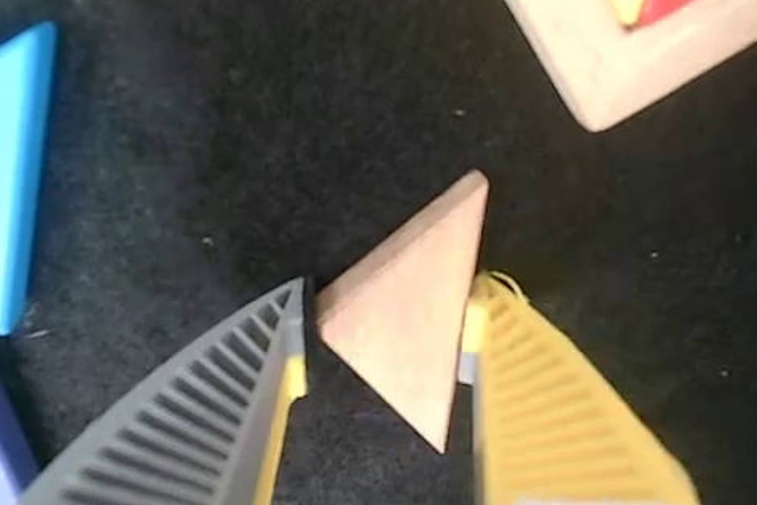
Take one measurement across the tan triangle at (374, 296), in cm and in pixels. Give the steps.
Actual size ~ 2.2 cm
Edges: (325, 288), (464, 312)
Apparent size = sqrt((464 - 325)**2 + (312 - 288)**2) = 141 px
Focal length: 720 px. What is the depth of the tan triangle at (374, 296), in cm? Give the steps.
Depth = focal length * actual size / apparent size = 720 * 2.2 / 141 = 11.2 cm
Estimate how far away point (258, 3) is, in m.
0.096
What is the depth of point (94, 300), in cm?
11.5
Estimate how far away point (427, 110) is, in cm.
10.2
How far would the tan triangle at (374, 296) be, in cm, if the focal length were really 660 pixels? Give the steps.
Depth = focal length * actual size / apparent size = 660 * 2.2 / 141 = 10.3 cm
